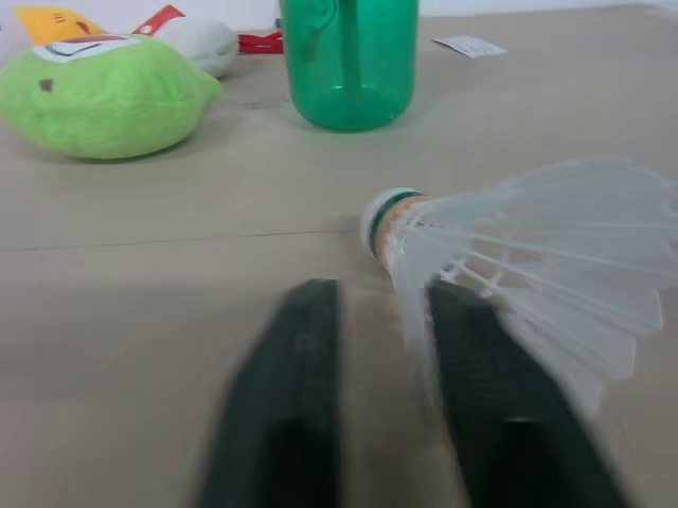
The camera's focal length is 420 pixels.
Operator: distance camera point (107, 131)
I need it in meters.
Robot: 0.219 metres
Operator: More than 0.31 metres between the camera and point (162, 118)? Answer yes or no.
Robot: no
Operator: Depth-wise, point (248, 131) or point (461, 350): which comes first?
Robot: point (461, 350)
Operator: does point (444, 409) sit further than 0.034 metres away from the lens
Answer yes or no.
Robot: yes
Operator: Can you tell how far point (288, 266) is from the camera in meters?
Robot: 0.151 metres
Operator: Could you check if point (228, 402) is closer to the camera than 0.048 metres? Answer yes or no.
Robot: no
